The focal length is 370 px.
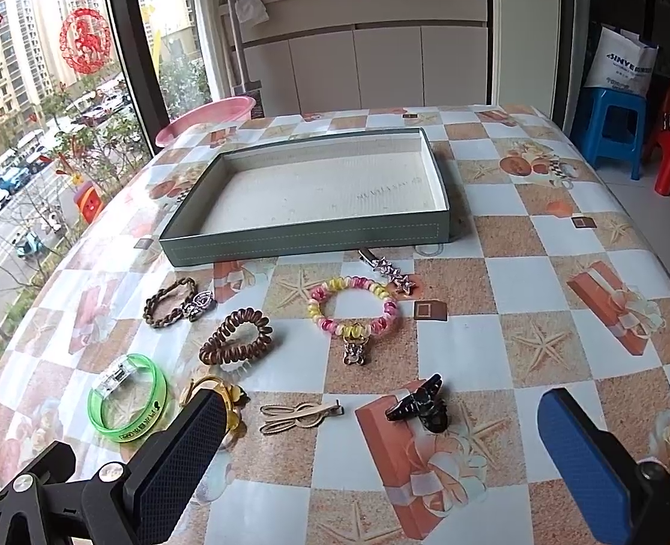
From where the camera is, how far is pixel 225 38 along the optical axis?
1.405 meters

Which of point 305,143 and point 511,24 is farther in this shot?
point 511,24

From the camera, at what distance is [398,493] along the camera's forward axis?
180 mm

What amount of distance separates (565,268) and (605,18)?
1.714m

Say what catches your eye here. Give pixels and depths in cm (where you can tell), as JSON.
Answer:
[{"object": "brown spiral hair tie", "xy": [238, 337]}, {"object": "silver star clip", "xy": [391, 268], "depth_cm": 30.8}, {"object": "yellow hair tie", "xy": [232, 398]}, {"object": "empty grey-green tray", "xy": [307, 241], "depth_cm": 34.1}, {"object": "green bangle", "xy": [128, 398]}, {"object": "brown braided bracelet", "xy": [170, 303]}]

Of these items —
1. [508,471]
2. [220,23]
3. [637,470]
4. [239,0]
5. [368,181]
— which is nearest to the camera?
[637,470]

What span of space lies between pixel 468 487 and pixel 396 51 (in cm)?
161.9

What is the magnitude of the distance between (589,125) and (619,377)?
164.2 cm

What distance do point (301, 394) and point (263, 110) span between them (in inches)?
61.73

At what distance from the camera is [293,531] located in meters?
0.172

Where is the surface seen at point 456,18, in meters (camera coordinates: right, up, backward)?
(0.465, 1.065, -1.211)

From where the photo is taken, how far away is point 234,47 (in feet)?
4.689

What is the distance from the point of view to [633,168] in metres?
1.327

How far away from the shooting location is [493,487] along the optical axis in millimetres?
170

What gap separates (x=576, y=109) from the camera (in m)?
1.262

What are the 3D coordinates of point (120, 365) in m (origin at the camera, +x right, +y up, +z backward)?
(-0.186, -0.076, -0.271)

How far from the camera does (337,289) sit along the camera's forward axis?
31.0 centimetres

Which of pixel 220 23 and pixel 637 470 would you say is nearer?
pixel 637 470
